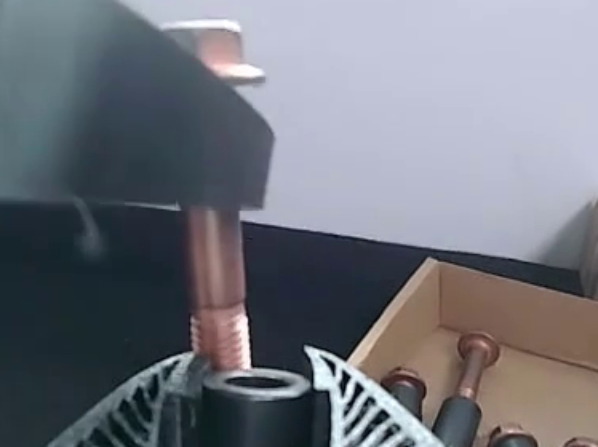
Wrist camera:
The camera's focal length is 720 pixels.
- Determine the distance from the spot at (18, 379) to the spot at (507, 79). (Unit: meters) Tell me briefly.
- Somewhere around 0.332 metres.
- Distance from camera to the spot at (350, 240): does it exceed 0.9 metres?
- No
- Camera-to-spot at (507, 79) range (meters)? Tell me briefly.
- About 0.450 metres.
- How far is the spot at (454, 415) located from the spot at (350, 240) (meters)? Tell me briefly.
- Around 0.220 metres.
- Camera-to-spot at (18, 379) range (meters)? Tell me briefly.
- About 0.383 metres.
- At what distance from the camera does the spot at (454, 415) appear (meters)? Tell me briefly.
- Close to 0.318 metres.
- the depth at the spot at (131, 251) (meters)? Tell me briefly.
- Around 0.512 metres.
